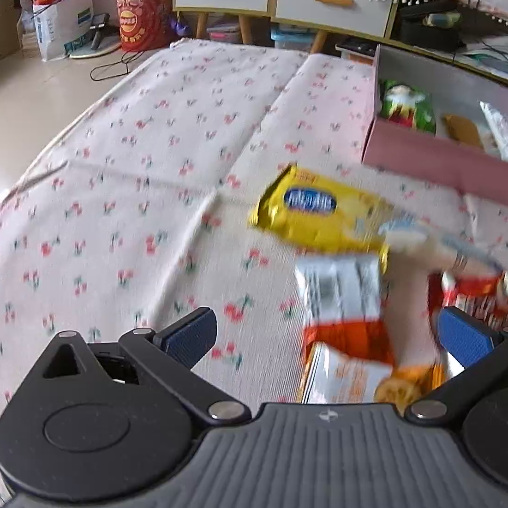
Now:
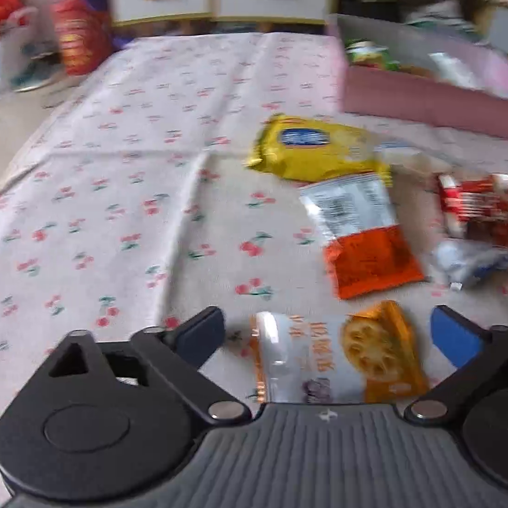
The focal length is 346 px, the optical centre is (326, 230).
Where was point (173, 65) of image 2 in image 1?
[207, 79]
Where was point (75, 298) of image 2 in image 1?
[68, 323]
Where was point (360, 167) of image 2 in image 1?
[360, 244]
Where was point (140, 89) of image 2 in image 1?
[169, 102]
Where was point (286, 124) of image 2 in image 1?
[296, 180]
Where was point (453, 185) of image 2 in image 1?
[451, 285]
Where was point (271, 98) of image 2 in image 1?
[294, 136]
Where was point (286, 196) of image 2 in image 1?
[280, 261]
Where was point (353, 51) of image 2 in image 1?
[387, 98]
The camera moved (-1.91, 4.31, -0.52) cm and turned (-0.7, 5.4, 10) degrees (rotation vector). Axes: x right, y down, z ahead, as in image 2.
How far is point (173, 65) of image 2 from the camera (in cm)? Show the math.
Match in image 1: (207, 79)
Lens distortion: too large to triangulate
Depth by eye ≈ 34.0 cm
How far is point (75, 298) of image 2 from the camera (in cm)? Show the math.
Match in image 1: (68, 323)
Lens distortion: too large to triangulate
Depth by eye ≈ 14.7 cm
